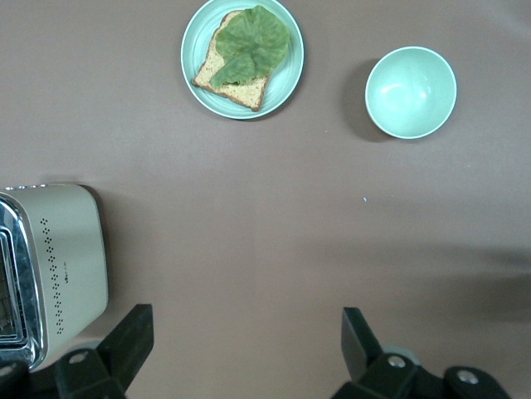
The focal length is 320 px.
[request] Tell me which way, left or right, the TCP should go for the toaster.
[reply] left
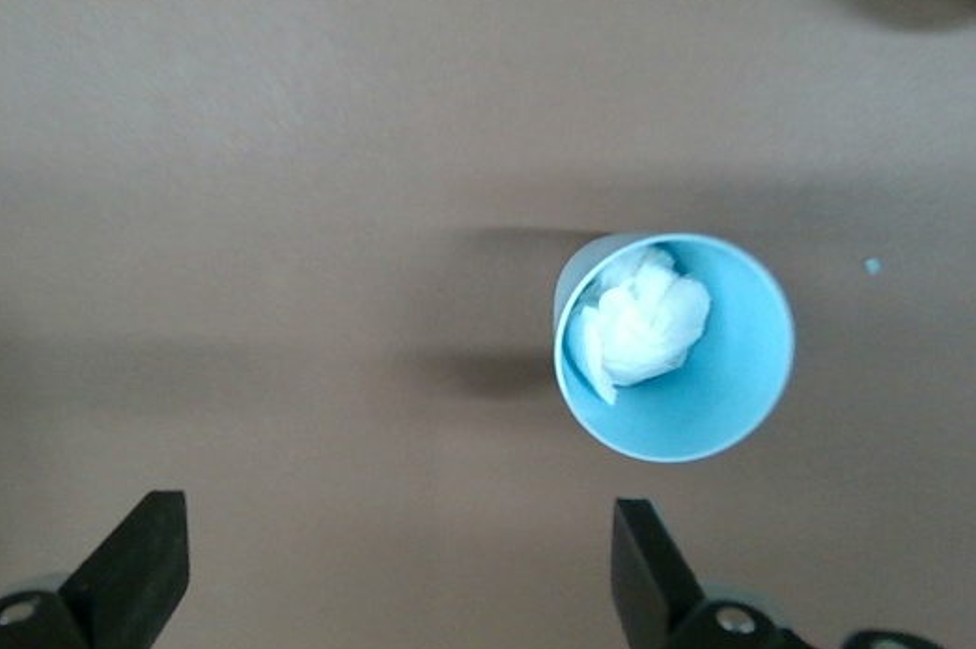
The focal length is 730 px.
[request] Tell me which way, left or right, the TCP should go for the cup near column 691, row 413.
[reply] right
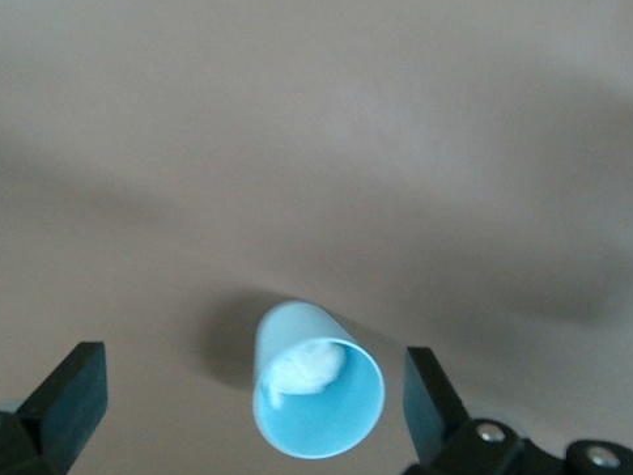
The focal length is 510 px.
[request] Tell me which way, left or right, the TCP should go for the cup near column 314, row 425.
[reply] right
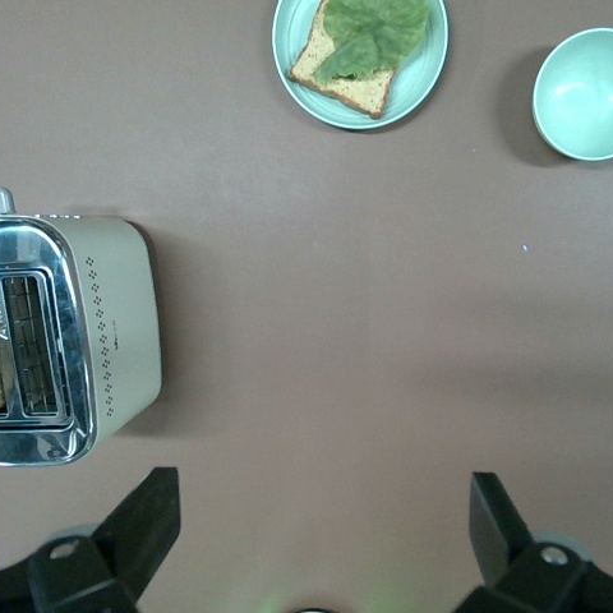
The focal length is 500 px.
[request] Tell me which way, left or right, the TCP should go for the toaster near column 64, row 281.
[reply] left
